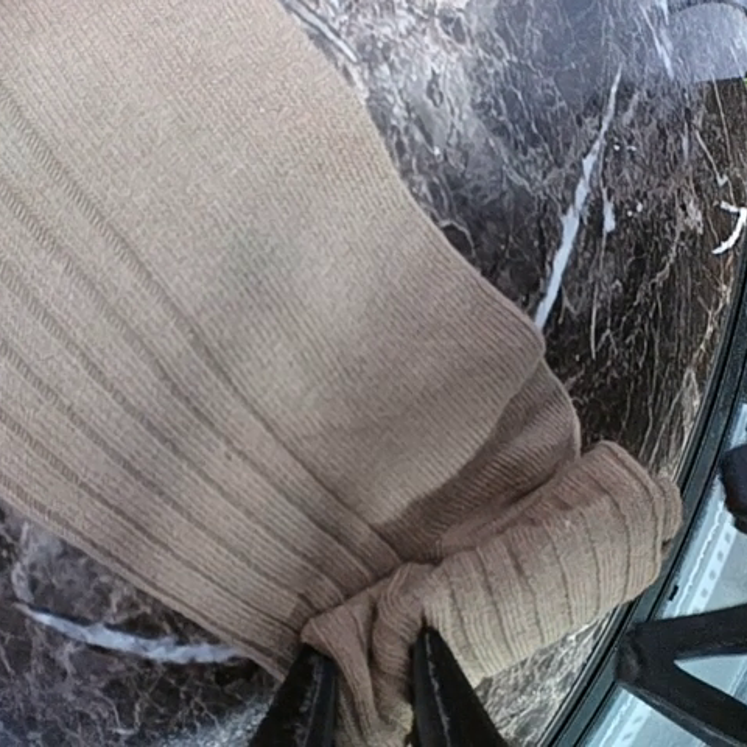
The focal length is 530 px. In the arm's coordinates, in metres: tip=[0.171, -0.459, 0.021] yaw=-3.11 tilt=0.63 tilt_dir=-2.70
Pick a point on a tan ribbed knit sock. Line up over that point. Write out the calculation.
Tan ribbed knit sock: pixel (176, 312)
Spot straight below the gripper: (351, 637)
Offset right in the picture ≈ -0.028 m
Offset up in the picture ≈ 0.067 m
Picture right, in the arm's axes = (cos(yaw), sin(yaw)) = (cos(-3.11), sin(-3.11)) = (-1.000, -0.032)
Picture up, in the arm's axes = (-sin(yaw), cos(yaw)) = (0.032, -1.000)
Move = offset right × picture right + offset up × picture up = -0.028 × (-1.000, -0.032) + 0.067 × (0.032, -1.000) = (0.030, -0.066) m
New position = tip + move = (0.171, -0.459) + (0.030, -0.066) = (0.201, -0.525) m
Distance to move = √(0.030² + (-0.066)²) = 0.072 m
Already lined up (within 0.02 m)? 0.072 ≥ 0.02, so no
